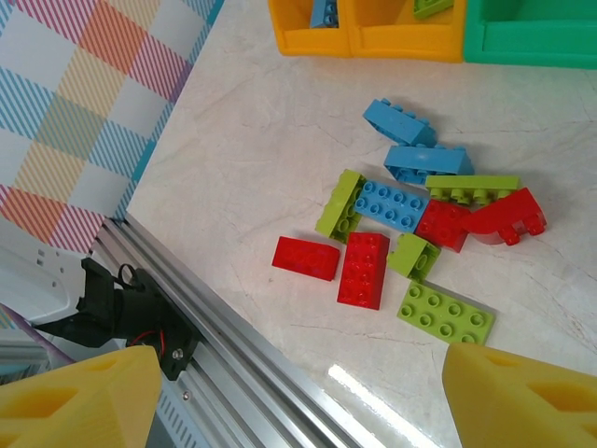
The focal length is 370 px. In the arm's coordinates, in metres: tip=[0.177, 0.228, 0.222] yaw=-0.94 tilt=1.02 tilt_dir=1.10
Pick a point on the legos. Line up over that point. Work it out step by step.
Legos: pixel (392, 204)
Spot straight below the gripper: (487, 373)
Gap right in the picture ~ -0.044 m
Gap up in the picture ~ 0.135 m
Picture right, in the arm's axes = (cos(yaw), sin(yaw)) = (cos(-0.94), sin(-0.94)) = (0.590, -0.808)
Picture up, in the arm's axes = (-sin(yaw), cos(yaw)) = (0.808, 0.590)
Move = gap right * picture right + gap up * picture up = -0.044 * (0.590, -0.808) + 0.135 * (0.808, 0.590) = (0.083, 0.115) m
Goal = tip + move = (0.177, 0.228) + (0.083, 0.115) = (0.260, 0.343) m
Distance to move = sqrt(0.083**2 + 0.115**2) = 0.142 m
Lined up already (within 0.02 m)? 0.142 >= 0.02, so no
